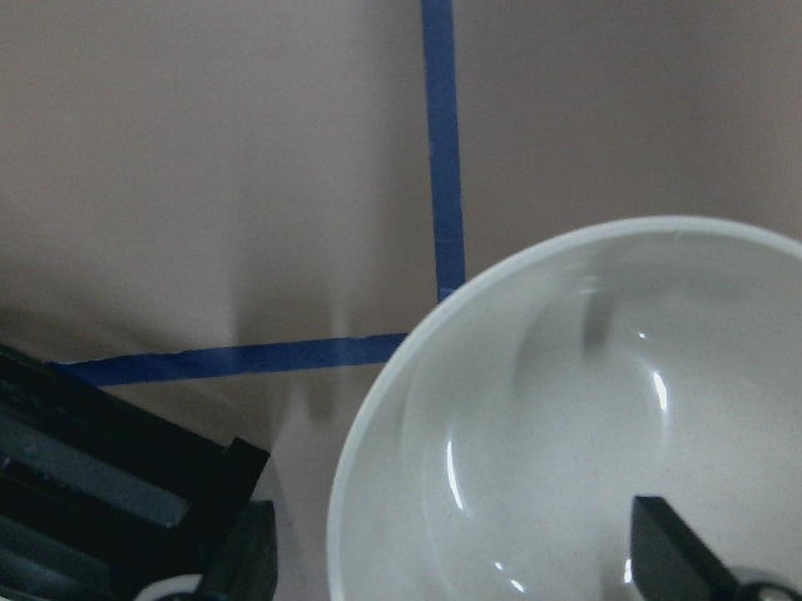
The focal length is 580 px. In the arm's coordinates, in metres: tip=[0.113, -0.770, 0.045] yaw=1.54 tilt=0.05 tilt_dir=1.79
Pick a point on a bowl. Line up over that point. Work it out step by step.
Bowl: pixel (617, 363)
Spot straight below the gripper: (438, 470)
Offset right in the image: about 0.060 m
Offset up in the image: about 0.033 m
Image right, in the arm's axes = (cos(yaw), sin(yaw)) = (cos(1.54), sin(1.54)) = (0.031, 1.000)
Image up, in the arm's axes = (-sin(yaw), cos(yaw)) = (-1.000, 0.031)
Move = offset right * image right + offset up * image up = 0.060 * (0.031, 1.000) + 0.033 * (-1.000, 0.031) = (-0.031, 0.061) m
Target = tip + move = (0.113, -0.770) + (-0.031, 0.061) = (0.082, -0.709) m
Length of the move = sqrt((-0.031)^2 + 0.061^2) = 0.068 m
Lined up before moving (within 0.02 m)? 0.068 >= 0.02, so no
